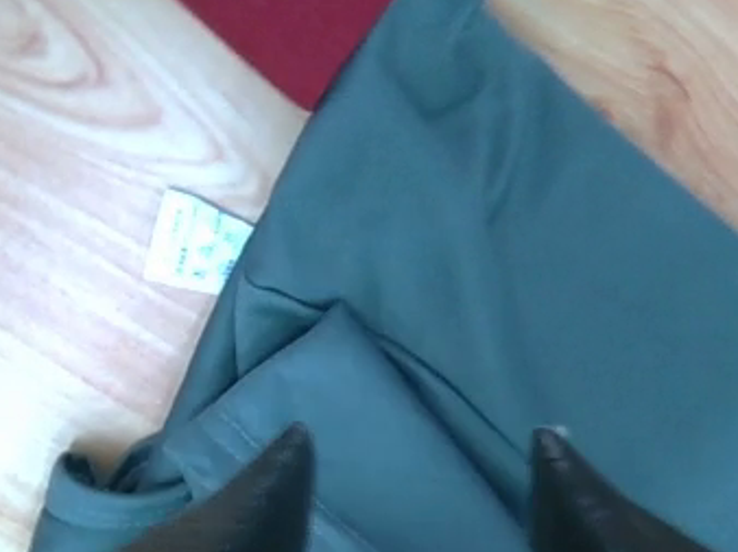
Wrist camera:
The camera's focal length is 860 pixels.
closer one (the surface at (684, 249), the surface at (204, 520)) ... the surface at (204, 520)
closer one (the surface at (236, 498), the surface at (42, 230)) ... the surface at (236, 498)
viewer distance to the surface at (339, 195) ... 22.7 cm
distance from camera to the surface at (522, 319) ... 25.3 cm
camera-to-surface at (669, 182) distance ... 24.6 cm
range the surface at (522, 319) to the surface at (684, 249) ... 5.3 cm
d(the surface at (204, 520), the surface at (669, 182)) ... 18.9 cm
